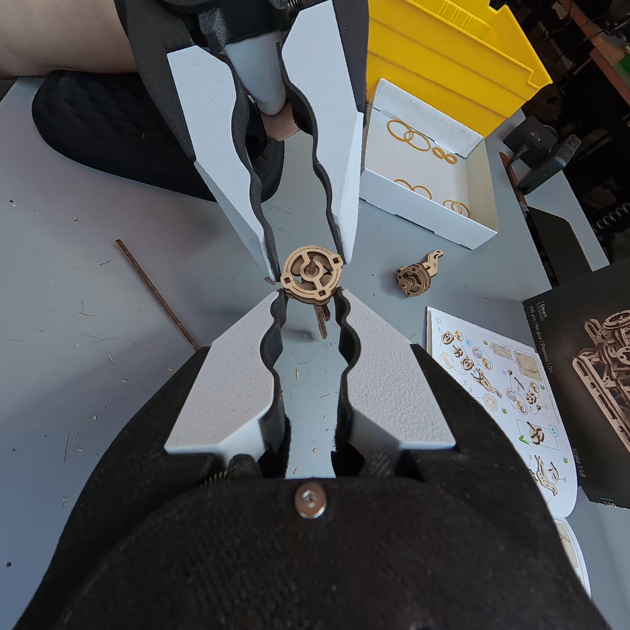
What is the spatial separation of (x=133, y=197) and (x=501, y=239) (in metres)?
0.418

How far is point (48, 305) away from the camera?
16.1cm

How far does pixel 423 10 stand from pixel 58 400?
463mm

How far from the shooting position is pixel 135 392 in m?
0.160

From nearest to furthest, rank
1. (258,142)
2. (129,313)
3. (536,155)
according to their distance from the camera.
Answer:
(129,313)
(258,142)
(536,155)

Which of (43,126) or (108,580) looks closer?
(108,580)

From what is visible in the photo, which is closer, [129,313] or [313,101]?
[313,101]

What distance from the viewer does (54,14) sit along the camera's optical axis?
0.575 ft

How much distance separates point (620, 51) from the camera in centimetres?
147.5

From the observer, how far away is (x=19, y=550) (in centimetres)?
12.2

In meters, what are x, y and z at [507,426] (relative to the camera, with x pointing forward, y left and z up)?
(0.225, -0.163, -0.094)

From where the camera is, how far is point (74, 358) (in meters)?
0.156

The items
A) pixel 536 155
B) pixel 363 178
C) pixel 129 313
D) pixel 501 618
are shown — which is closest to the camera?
pixel 501 618

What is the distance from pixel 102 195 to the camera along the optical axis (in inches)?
7.80

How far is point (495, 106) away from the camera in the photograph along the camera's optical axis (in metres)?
0.367

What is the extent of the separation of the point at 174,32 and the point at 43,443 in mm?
202

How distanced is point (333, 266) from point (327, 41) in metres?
0.091

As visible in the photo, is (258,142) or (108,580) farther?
(258,142)

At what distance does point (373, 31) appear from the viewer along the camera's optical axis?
298 mm

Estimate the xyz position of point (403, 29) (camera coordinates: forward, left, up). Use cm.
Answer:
(29.5, -9.8, 31.6)

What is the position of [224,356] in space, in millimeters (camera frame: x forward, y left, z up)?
(90, 31, -14)

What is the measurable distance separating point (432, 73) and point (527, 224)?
0.250m

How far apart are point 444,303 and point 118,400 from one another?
11.10 inches
